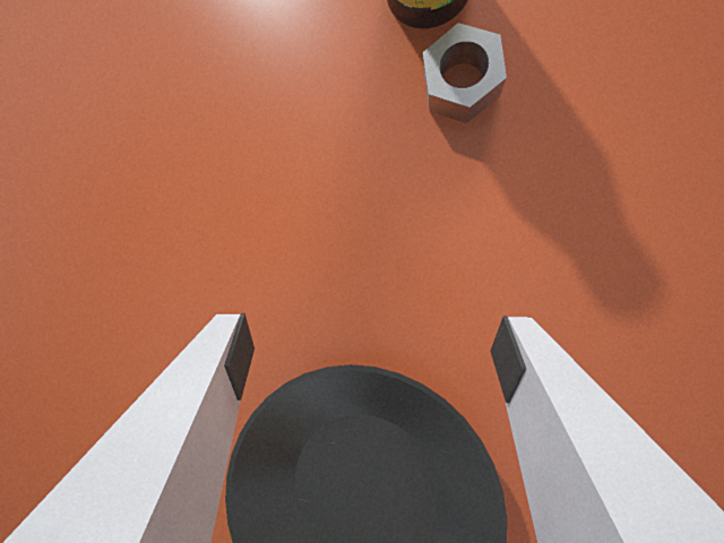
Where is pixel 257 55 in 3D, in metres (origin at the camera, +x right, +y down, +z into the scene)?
(-0.065, -0.134, 0.239)

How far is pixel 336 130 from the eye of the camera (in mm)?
228

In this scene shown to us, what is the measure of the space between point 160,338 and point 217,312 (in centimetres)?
4.3

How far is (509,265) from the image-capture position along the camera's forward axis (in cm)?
20.7

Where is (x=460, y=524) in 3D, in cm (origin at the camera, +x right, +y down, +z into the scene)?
(5.1, 12.9, 19.6)

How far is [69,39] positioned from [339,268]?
0.822ft

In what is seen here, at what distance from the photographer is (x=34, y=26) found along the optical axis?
272mm

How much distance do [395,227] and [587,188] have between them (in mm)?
102

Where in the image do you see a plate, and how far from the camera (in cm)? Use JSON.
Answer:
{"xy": [361, 465], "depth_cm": 21.4}

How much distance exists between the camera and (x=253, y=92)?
0.239 metres

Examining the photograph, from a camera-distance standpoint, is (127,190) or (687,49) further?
(127,190)

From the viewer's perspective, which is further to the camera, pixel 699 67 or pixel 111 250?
pixel 111 250

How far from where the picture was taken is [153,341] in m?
0.246

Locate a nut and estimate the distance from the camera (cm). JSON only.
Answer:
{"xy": [471, 53], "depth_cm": 20.4}

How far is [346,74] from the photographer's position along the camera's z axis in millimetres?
228

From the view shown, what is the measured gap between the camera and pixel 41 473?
25.8cm

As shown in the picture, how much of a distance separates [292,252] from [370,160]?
0.071 meters

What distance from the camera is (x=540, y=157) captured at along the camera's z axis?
0.676 ft
